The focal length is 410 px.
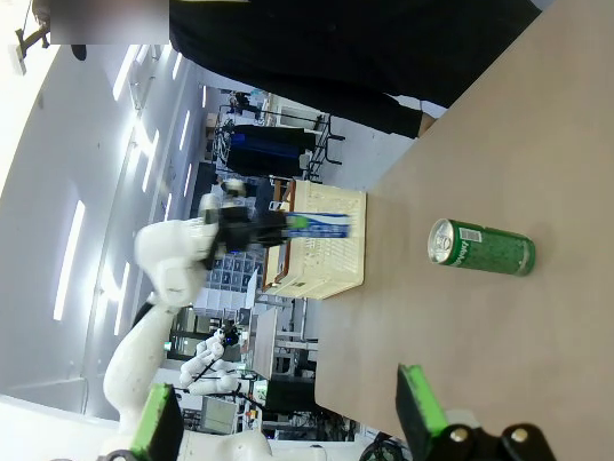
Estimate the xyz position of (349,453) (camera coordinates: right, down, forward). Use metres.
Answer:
(0.126, 0.629, 1.052)

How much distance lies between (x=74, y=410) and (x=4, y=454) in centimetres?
181.7

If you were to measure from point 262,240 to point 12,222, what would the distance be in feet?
7.027

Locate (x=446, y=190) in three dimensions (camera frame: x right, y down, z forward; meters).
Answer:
(0.247, -0.071, 0.703)

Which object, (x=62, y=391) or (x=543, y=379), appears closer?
(x=543, y=379)

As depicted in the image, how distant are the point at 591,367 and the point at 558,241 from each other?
0.152 meters

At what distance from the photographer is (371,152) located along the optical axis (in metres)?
3.706

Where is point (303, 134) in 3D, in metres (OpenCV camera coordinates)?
(-0.032, -1.054, 4.463)

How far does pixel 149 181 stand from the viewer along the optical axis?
478.5cm

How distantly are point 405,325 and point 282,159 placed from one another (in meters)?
3.837

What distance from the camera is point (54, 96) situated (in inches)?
96.68

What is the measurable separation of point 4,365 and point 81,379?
4.593ft

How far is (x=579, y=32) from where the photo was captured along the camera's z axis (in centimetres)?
39.7

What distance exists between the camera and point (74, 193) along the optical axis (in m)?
3.047

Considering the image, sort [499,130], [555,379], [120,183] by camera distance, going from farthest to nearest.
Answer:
[120,183]
[499,130]
[555,379]

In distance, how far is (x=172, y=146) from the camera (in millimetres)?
4891

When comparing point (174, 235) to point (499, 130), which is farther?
point (174, 235)

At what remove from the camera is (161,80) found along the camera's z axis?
490.3 centimetres

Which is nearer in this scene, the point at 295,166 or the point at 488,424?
the point at 488,424

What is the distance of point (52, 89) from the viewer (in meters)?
2.402

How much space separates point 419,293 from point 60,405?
3.252 meters

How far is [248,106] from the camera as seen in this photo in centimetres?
504.1

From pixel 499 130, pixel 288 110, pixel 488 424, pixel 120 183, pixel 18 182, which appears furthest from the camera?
pixel 288 110
